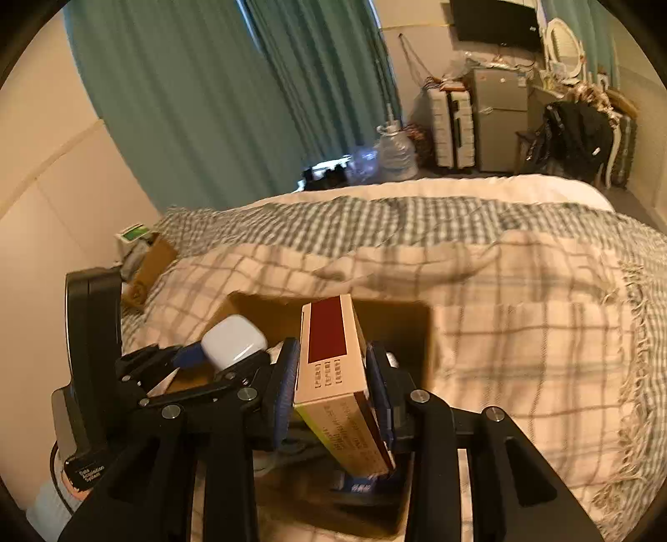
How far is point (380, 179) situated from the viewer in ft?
5.41

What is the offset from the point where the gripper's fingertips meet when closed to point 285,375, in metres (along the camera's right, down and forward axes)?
(-0.018, -0.002, -0.044)

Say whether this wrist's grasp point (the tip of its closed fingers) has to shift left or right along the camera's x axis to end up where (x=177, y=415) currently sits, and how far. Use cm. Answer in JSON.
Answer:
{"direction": "left", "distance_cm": 4.8}

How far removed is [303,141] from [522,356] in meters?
2.35

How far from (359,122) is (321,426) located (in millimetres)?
2295

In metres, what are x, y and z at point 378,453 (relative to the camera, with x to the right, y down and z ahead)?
(0.023, 0.090, 0.109)

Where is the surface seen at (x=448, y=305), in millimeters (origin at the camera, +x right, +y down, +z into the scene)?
(133, 30, 275)

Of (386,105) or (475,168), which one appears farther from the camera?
(386,105)

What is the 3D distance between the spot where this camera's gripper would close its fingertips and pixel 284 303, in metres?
0.13

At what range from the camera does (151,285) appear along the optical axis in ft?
1.79

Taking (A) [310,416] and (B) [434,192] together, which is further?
(B) [434,192]

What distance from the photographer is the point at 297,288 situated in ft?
1.19

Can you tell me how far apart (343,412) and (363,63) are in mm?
2262

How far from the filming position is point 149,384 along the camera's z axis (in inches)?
5.84

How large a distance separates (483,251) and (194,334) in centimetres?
39.8

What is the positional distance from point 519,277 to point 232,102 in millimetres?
1688

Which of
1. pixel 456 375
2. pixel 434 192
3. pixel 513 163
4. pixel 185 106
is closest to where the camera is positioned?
pixel 456 375

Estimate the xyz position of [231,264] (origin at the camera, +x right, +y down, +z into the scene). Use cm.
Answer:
(-16.7, -2.4, 40.1)

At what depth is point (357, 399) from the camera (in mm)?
86

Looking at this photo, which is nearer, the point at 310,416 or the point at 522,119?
the point at 310,416

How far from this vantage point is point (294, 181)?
6.504 feet

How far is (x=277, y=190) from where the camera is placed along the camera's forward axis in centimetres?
174.7

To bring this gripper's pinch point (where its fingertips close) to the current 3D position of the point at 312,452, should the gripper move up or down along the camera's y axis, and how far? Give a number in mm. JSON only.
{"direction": "down", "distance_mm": 135}

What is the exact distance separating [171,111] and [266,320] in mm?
1199

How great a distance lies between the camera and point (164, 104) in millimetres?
776

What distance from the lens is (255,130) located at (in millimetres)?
1472

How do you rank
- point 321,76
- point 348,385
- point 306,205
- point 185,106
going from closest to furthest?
1. point 348,385
2. point 306,205
3. point 185,106
4. point 321,76
